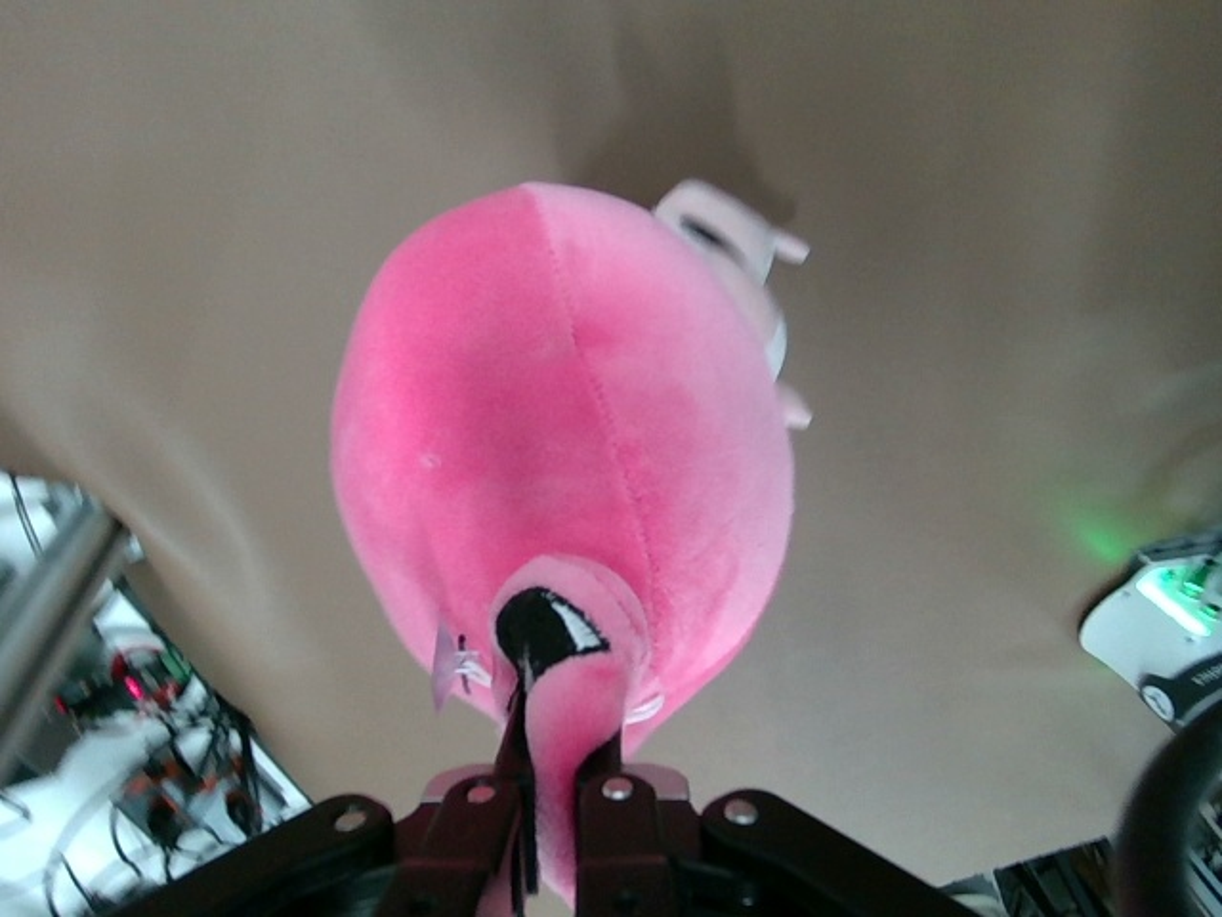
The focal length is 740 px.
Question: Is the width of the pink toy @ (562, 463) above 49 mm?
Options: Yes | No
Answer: Yes

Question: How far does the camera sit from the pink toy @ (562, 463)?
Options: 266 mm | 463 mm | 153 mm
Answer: 153 mm

